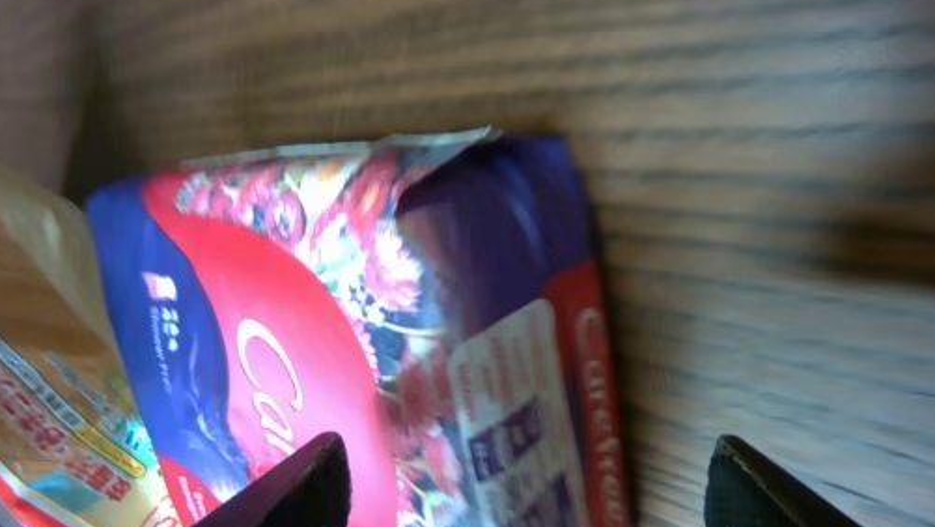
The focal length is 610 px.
- Is the snack packet seen at (34, 404) within a radius of 10 cm around the gripper fingertips?
- no
